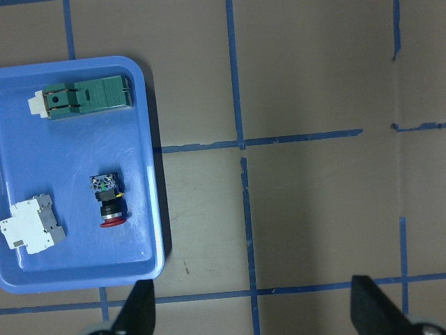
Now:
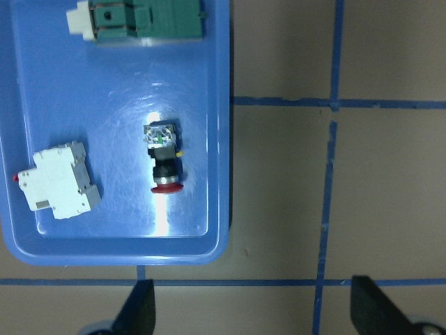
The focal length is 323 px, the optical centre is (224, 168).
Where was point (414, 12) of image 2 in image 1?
[291, 68]
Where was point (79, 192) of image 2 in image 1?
[45, 231]
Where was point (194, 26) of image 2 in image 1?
[120, 100]
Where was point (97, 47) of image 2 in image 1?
[55, 121]
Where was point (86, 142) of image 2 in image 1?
[52, 193]
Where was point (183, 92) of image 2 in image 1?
[122, 147]
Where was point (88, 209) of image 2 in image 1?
[52, 243]
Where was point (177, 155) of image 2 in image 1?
[117, 196]
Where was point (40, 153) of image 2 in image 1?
[15, 205]
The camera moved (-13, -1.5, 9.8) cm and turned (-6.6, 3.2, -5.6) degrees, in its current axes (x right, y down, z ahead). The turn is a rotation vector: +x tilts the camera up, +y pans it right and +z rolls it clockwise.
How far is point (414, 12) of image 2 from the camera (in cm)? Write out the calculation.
Same point in image 1: (291, 68)
Lens distortion: small
Without the rotation = (291, 68) rotated by (6.6, -3.2, 5.6) degrees = (286, 33)
Disparity in x = 286 − 414 = -128 px
Pixels from centre = 286 − 224 = 62 px
Depth = (focal length × move right − pixels from centre × move ahead) ÷ disparity = (323 × (-13) − 62 × 9.8) ÷ (-128) = (-4199 − 607.6) ÷ (-128) = -4806.6 ÷ (-128) = 37.6 cm
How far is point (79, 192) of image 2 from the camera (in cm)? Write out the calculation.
Same point in image 1: (45, 231)
Lens distortion: small
Without the rotation = (45, 231) rotated by (6.6, -3.2, 5.6) degrees = (20, 176)
Disparity in x = 20 − 79 = -59 px
Pixels from centre = 20 − 224 = -204 px
Depth = (focal length × move right − pixels from centre × move ahead) ÷ disparity = (323 × (-13) − (-204) × 9.8) ÷ (-59) = (-4199 − (-1999.2)) ÷ (-59) = -2199.8 ÷ (-59) = 37.3 cm
